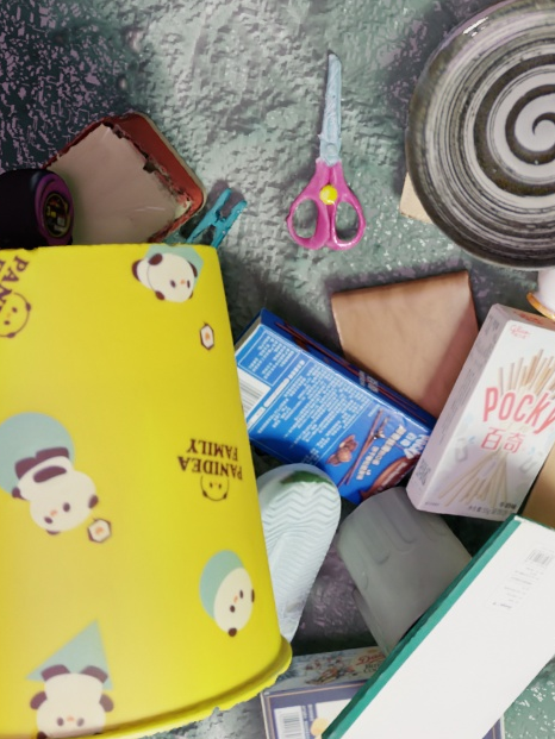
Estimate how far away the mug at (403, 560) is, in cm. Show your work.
Opposite edges: (447, 524), (362, 617)
True span: about 9.2 cm
Apparent span = sqrt((447 - 362)^2 + (617 - 524)^2) = 126 px
Focal length: about 1090 px
Depth = focal length * true span / apparent span = 1090 * 9.2 / 126 = 79.6 cm
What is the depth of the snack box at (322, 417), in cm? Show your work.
Opposite edges: (234, 354), (413, 467)
True span: about 15.0 cm
Apparent span = sqrt((413 - 234)^2 + (467 - 354)^2) = 212 px
Depth = focal length * true span / apparent span = 1090 * 15.0 / 212 = 77.1 cm
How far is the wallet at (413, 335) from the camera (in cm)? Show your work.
Opposite edges: (335, 328), (479, 328)
True span: about 10.4 cm
Apparent span = 479 - 335 = 144 px
Depth = focal length * true span / apparent span = 1090 * 10.4 / 144 = 78.7 cm
